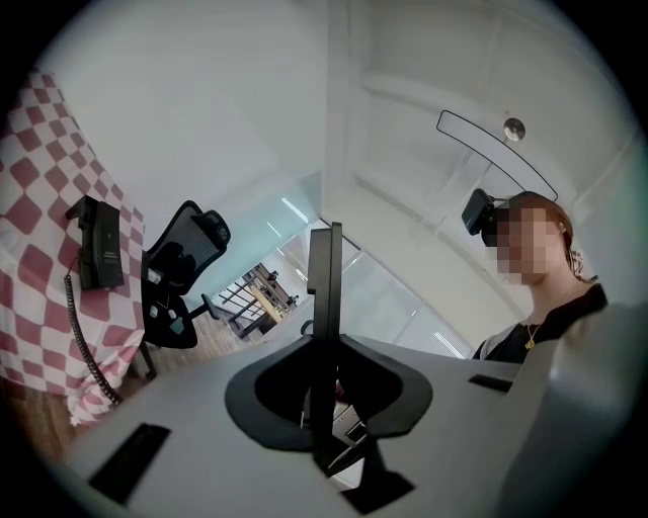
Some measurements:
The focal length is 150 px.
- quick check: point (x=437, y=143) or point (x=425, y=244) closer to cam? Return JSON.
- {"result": "point (x=437, y=143)"}
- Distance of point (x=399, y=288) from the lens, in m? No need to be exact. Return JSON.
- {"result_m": 2.0}
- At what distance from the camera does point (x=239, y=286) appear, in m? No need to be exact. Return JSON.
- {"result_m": 2.6}
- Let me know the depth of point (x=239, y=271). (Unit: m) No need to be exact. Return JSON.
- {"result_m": 2.0}
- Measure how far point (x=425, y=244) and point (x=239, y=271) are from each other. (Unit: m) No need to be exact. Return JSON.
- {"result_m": 2.9}
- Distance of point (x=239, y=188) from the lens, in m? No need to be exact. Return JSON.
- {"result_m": 1.3}
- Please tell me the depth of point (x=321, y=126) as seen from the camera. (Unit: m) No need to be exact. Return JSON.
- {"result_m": 1.4}
